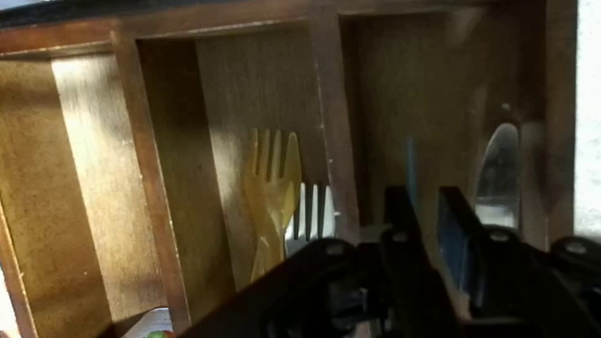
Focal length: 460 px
If I'm looking through this camera, how far away is the slim blue strip at (x=412, y=167), in millimeters? Return JSON. -> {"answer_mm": 172}
What depth does the camera see the wooden tray at (x=330, y=87) at, in millimeters? Return JSON. -> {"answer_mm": 142}
Tell me the distance from the viewpoint to the shiny knife at (x=499, y=183). In millimeters, please. Return JSON. -> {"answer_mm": 162}
